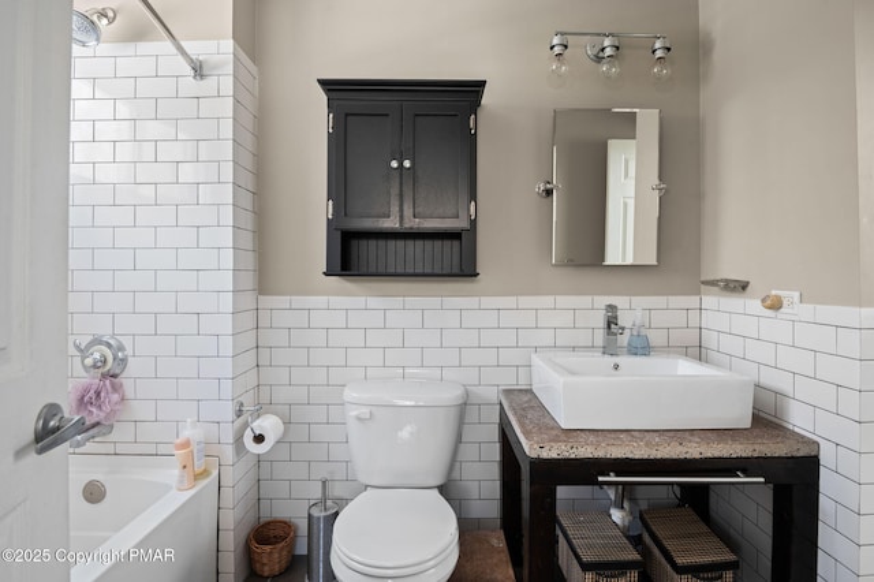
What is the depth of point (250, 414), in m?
1.778
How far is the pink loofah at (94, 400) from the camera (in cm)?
166.6
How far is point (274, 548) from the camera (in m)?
1.809
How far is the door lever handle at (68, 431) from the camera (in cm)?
80.8
